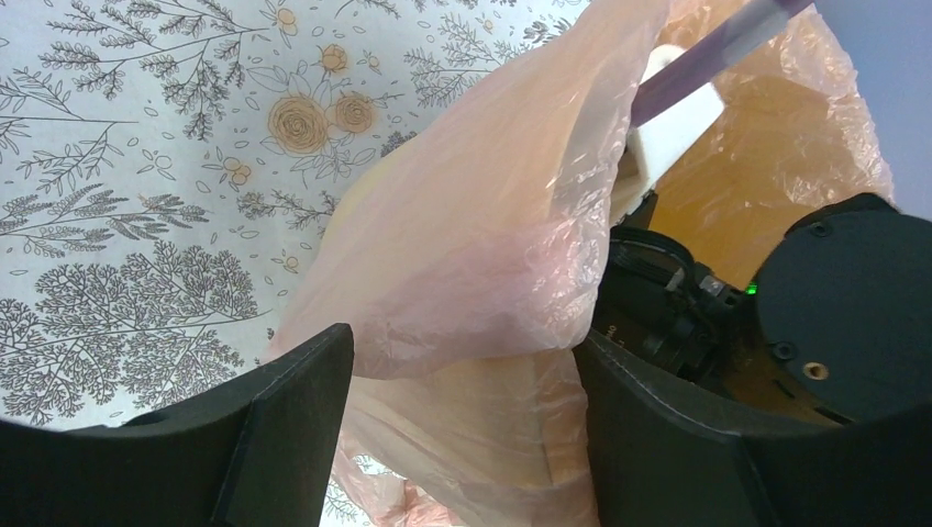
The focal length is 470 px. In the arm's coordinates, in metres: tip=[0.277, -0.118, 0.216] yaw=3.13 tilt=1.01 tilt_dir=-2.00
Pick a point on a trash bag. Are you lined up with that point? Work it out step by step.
Trash bag: at (457, 269)
Spot straight below the gripper: (461, 328)
Offset right in the image ≈ -0.019 m
Offset up in the image ≈ 0.019 m
Image right, in the arm's axes = (cos(yaw), sin(yaw)) = (cos(3.13), sin(3.13)) = (-1.000, 0.012)
Image up, in the arm's axes = (-sin(yaw), cos(yaw)) = (-0.012, -1.000)
Move = offset right × image right + offset up × image up = -0.019 × (-1.000, 0.012) + 0.019 × (-0.012, -1.000) = (0.019, -0.019) m
New position = tip + move = (0.277, -0.118) + (0.019, -0.019) = (0.296, -0.137) m
Length of the move = √(0.019² + (-0.019)²) = 0.027 m
Lined up (within 0.02 m)? 0.027 ≥ 0.02, so no
